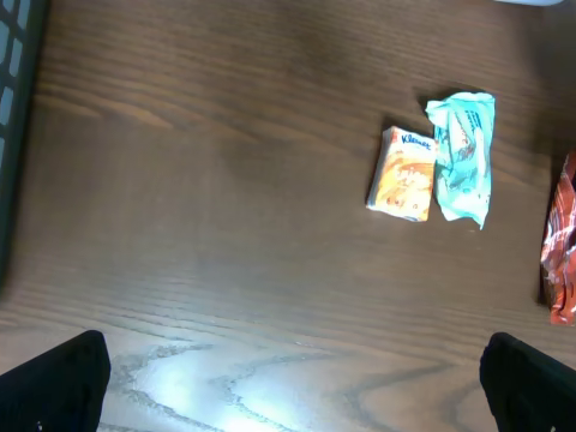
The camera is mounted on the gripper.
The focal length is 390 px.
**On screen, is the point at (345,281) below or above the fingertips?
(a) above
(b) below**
a

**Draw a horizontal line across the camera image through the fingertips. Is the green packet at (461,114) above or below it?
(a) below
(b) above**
b

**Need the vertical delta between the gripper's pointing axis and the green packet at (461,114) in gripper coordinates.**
up 0.3 centimeters

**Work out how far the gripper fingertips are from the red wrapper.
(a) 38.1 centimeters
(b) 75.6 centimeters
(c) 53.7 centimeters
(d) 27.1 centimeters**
a

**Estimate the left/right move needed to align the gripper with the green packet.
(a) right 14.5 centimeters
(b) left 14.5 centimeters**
a

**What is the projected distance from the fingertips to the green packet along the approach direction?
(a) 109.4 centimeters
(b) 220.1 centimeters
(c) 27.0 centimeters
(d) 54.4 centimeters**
c

